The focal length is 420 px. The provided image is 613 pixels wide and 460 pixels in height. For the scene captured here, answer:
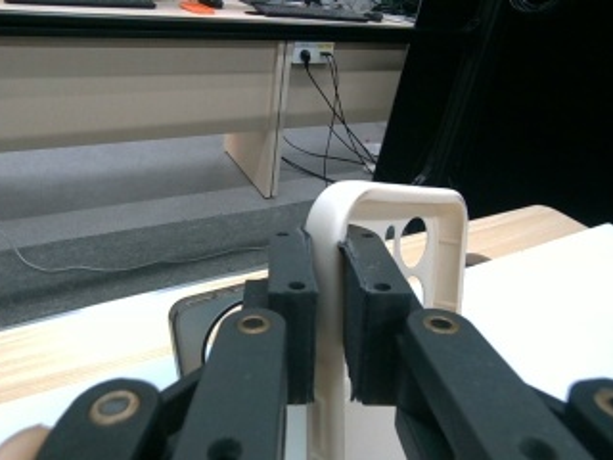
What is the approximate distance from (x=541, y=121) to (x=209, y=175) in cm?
139.9

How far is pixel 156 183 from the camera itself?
75.76 inches

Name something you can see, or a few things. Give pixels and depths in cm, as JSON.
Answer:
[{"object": "case", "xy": [399, 217], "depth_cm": 16.6}]

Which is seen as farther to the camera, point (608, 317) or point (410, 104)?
point (410, 104)

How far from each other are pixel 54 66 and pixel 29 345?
123.4 centimetres

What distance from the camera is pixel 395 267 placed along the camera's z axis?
0.089 metres

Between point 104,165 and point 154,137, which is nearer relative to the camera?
point 154,137

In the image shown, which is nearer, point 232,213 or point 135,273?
point 135,273

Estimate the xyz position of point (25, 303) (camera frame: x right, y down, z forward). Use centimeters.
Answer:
(-87.8, 23.1, 125.1)

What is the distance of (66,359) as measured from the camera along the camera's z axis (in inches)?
14.08

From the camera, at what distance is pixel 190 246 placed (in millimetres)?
1559

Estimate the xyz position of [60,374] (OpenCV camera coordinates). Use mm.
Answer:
(-211, 124, 343)

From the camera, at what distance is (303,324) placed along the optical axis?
81 millimetres

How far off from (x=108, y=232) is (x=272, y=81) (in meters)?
0.865

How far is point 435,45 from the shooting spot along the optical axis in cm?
132.0

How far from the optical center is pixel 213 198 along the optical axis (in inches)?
73.10

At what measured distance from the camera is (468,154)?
1.484m

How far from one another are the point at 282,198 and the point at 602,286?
1.508 metres
